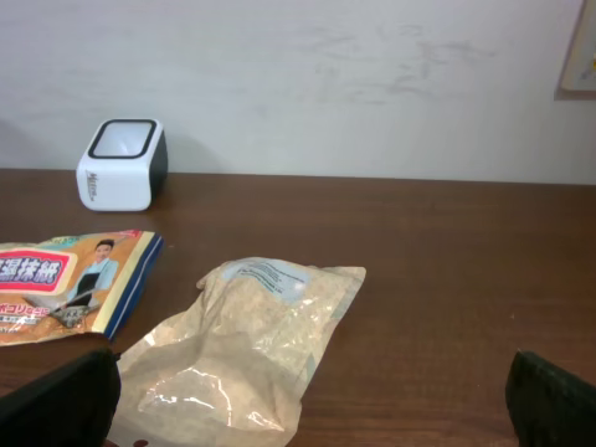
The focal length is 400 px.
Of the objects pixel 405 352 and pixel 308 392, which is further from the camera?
pixel 405 352

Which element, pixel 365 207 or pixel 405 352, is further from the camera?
pixel 365 207

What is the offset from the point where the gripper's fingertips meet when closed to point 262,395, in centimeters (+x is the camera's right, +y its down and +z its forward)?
(-2.4, 7.0, 15.1)

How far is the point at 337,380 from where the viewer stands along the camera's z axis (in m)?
0.295

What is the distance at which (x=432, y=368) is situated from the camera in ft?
0.998

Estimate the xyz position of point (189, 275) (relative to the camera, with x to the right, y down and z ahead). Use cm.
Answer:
(-10.9, 5.2, 40.9)

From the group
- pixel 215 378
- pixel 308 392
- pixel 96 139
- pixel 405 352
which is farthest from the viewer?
pixel 96 139

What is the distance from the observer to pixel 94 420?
87 millimetres

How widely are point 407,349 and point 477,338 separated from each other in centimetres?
6.2

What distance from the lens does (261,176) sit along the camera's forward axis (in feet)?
2.069

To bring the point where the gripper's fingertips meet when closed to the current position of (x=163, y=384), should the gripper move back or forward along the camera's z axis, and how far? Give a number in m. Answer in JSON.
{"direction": "forward", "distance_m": 0.162}

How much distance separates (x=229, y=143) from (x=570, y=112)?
0.502 m

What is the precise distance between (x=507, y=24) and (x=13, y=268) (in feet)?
2.031

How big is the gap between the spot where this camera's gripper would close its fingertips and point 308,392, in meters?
0.210

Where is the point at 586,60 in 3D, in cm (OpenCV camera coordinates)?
(38.7, -21.9, 52.0)

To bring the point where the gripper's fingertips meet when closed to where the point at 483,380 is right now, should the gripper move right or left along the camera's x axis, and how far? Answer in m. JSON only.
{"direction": "right", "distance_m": 0.135}

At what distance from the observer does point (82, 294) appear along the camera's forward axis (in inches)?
13.36

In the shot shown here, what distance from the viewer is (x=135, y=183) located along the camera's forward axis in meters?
0.505

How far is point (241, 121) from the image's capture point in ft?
1.969

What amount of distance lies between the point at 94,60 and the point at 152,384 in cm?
49.1

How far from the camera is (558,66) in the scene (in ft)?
1.746

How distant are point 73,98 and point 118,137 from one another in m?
0.126

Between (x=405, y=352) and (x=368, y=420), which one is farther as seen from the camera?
(x=405, y=352)

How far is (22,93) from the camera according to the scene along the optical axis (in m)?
0.601

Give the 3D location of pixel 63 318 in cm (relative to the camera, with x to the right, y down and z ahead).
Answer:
(-18.5, 7.5, 32.4)

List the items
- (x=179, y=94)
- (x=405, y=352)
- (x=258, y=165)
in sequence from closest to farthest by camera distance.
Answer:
(x=405, y=352) < (x=179, y=94) < (x=258, y=165)

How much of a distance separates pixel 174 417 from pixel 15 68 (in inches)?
22.88
